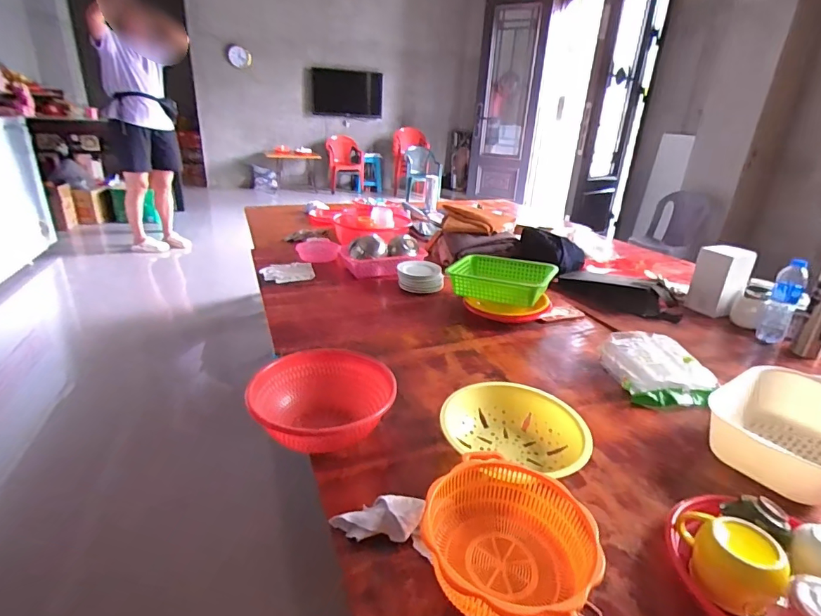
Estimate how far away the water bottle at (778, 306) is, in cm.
123.0
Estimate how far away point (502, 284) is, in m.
1.366
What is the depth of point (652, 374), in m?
1.008
